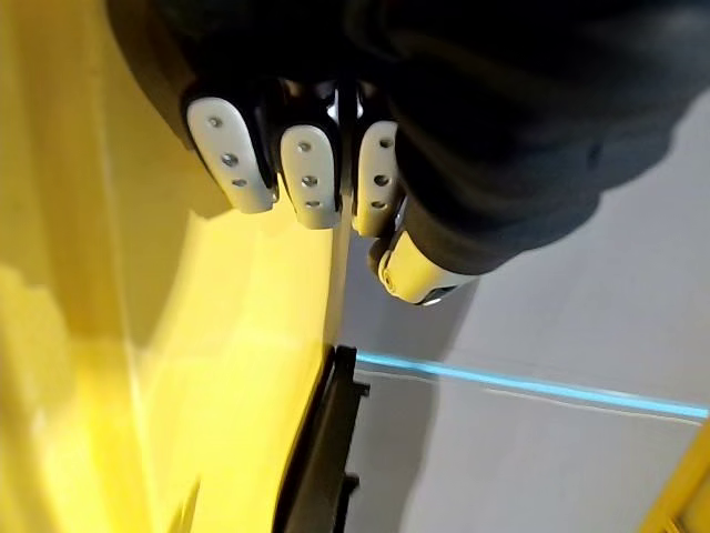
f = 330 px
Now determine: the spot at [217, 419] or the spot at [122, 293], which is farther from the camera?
the spot at [217, 419]
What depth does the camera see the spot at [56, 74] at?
roughly 8 centimeters
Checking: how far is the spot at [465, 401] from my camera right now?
roughly 80 centimeters
